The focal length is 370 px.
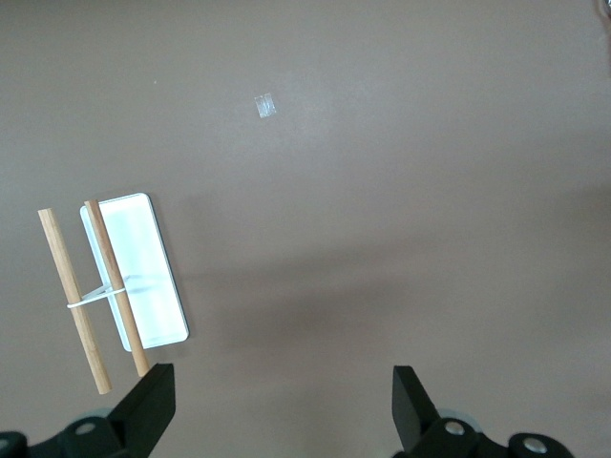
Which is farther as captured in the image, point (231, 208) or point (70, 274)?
point (231, 208)

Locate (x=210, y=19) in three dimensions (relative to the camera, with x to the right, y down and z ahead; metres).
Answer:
(-0.139, -0.302, 0.519)

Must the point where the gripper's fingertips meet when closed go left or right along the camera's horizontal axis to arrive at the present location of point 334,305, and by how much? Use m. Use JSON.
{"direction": "right", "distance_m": 0.051}

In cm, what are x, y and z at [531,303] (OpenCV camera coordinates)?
(35.2, 11.2, 58.0)

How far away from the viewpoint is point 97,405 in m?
0.612

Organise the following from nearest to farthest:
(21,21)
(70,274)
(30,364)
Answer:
(70,274)
(21,21)
(30,364)

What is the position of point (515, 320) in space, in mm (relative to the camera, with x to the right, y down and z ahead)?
(328, 138, 584)

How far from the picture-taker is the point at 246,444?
2.035 feet

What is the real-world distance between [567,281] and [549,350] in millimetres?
116

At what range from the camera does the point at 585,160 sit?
54.5cm

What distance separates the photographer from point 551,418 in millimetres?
609

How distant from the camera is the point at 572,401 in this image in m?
0.604

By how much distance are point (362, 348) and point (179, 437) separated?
345 mm

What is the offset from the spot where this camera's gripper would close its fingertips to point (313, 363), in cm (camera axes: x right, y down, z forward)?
(1.9, 14.8, 43.3)

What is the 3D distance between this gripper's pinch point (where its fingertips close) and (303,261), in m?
0.407

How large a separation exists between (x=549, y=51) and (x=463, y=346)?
0.458m

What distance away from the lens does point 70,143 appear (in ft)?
1.791

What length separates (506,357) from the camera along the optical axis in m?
0.594

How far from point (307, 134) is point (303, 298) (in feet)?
0.820

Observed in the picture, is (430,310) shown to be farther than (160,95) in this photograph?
Yes

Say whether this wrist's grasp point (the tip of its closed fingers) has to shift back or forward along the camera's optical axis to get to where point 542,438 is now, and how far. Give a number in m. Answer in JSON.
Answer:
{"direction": "back", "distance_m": 0.067}

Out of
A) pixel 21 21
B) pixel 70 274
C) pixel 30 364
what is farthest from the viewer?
pixel 30 364

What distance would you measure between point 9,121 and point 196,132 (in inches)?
10.91

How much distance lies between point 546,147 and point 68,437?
2.085 ft

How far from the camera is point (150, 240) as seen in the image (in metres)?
0.563

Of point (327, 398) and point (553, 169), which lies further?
point (327, 398)

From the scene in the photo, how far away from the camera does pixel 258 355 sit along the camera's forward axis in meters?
0.595
